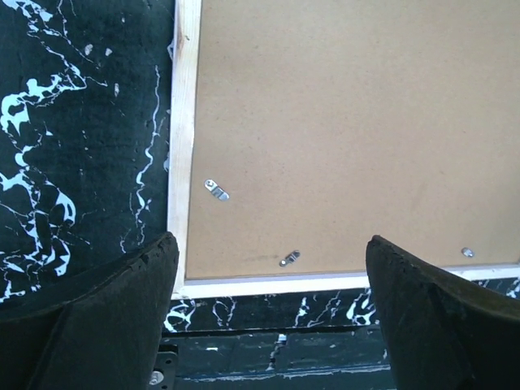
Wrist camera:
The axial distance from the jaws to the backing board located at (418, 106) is 168 millimetres.
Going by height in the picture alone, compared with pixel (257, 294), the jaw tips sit higher.
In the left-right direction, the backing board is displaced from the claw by 122 millimetres right.
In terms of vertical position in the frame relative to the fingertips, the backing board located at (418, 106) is further up.
